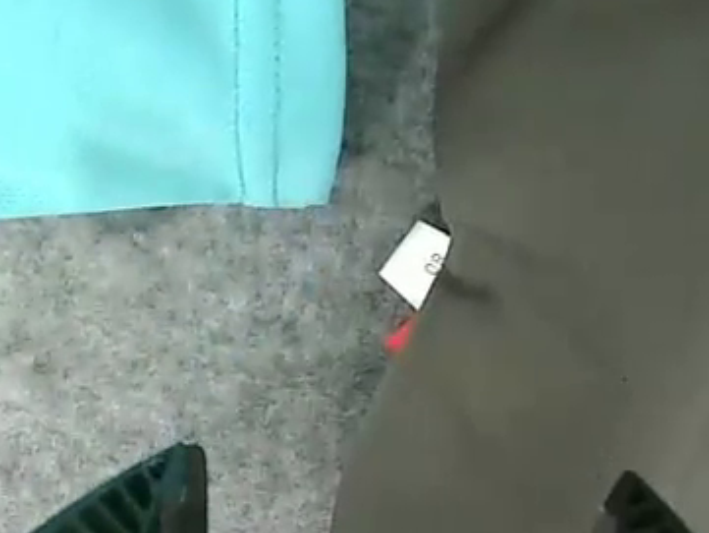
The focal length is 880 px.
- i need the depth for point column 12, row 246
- Approx. 0.186 m
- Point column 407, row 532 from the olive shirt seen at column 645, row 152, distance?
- Approx. 0.085 m
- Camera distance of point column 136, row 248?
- Approx. 0.187 m
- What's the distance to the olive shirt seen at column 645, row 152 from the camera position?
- Approx. 0.149 m
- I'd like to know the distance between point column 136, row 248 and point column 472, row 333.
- Approx. 0.074 m
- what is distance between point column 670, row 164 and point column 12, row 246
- Approx. 0.130 m
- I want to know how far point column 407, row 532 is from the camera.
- Approx. 0.178 m
